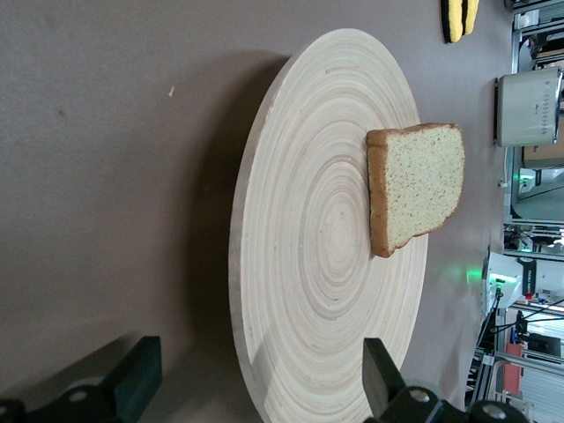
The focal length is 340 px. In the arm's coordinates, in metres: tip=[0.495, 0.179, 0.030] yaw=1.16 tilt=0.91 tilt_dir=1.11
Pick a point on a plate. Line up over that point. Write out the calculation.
Plate: at (308, 256)
Where the gripper would land: (259, 342)
Offset right in the picture ≈ 0.078 m
Offset up in the picture ≈ 0.024 m
Picture right, in the arm's axes = (cos(yaw), sin(yaw)) = (cos(1.16), sin(1.16)) = (0.399, 0.917)
Picture up, in the arm's axes = (-sin(yaw), cos(yaw)) = (-0.917, 0.399)
Move = offset right * picture right + offset up * picture up = 0.078 * (0.399, 0.917) + 0.024 * (-0.917, 0.399) = (0.009, 0.081) m
New position = tip + move = (0.495, 0.179) + (0.009, 0.081) = (0.504, 0.260) m
Distance to move = sqrt(0.009^2 + 0.081^2) = 0.081 m
Already lined up (within 0.02 m)? 0.081 >= 0.02, so no
